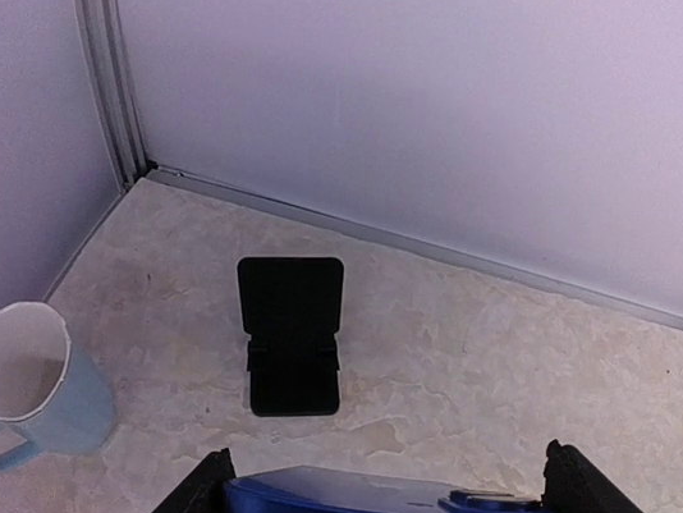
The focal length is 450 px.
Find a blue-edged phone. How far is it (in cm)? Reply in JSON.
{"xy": [321, 507], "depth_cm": 7.0}
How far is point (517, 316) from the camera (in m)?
0.428
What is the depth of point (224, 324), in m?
0.371
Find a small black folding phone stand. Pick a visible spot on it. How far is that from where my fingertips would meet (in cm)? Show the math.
Where the fingertips would meet: at (391, 476), depth ≈ 9.4 cm
Small black folding phone stand: at (289, 296), depth ≈ 29.3 cm
Forward = object depth - fingertip depth = 29.3 - 9.4 = 19.9 cm
Right of the fingertips ≈ -6.5 cm
Down from the fingertips ≈ -2.2 cm
Straight-line distance = √(forward² + right² + down²) = √(19.9² + (-6.5)² + (-2.2)²) = 21.0 cm
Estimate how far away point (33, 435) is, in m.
0.204
